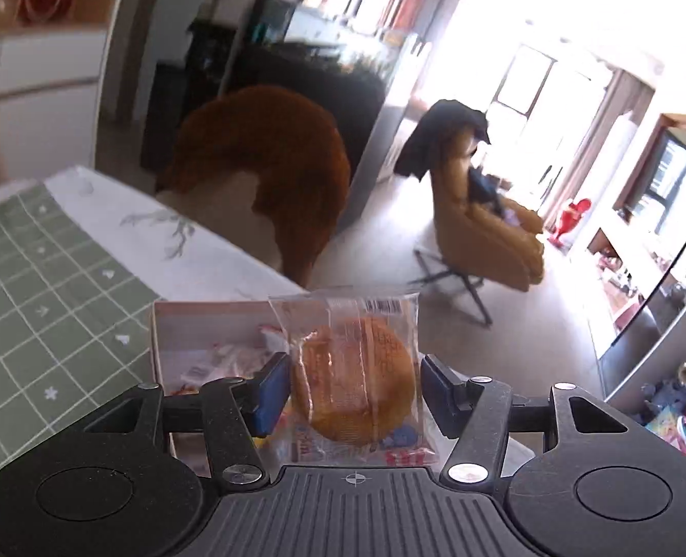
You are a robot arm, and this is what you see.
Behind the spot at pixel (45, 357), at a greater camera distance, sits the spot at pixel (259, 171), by 0.66 metres.
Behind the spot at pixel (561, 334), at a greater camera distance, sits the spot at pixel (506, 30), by 1.06 metres.
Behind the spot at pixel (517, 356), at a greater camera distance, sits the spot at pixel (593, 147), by 1.52 metres.
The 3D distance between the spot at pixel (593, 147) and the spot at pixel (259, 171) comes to 4.22 metres.
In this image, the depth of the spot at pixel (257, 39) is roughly 1.88 metres.
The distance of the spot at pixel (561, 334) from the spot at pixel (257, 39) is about 2.78 metres.
